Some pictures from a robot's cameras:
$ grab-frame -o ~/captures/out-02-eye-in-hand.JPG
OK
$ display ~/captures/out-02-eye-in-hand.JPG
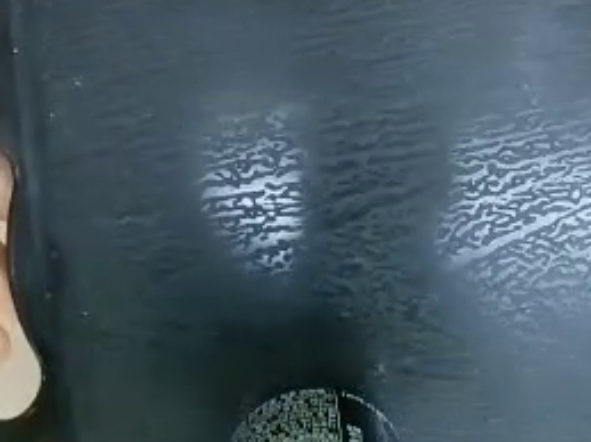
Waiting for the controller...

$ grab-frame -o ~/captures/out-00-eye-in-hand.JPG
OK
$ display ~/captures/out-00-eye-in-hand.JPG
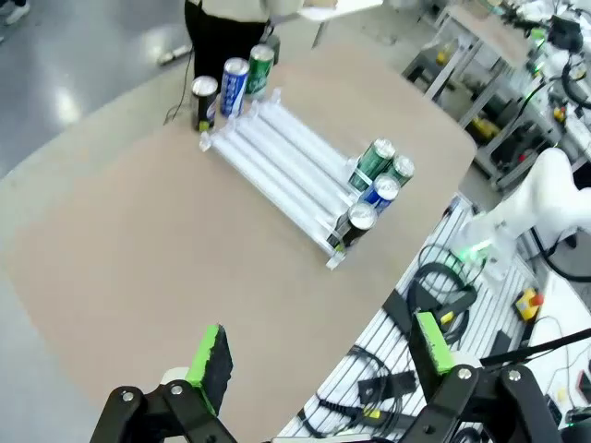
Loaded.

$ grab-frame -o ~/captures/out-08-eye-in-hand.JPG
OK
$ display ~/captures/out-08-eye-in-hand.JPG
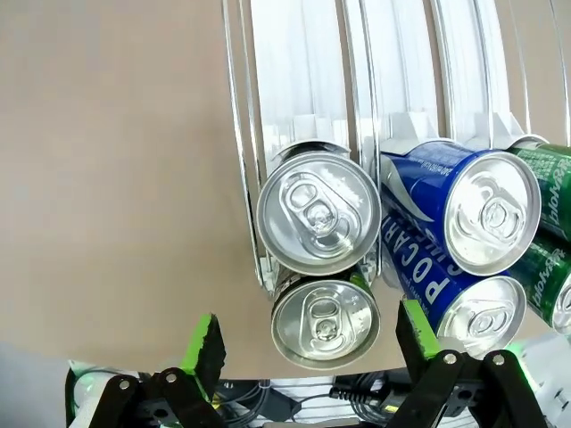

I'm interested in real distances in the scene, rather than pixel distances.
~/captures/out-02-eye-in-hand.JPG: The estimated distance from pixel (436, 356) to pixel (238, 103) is 97 mm.
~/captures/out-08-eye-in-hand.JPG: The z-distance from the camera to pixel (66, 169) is 256 mm.
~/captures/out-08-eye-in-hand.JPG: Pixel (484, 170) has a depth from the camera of 109 mm.
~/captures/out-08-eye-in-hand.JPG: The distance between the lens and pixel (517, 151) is 166 mm.
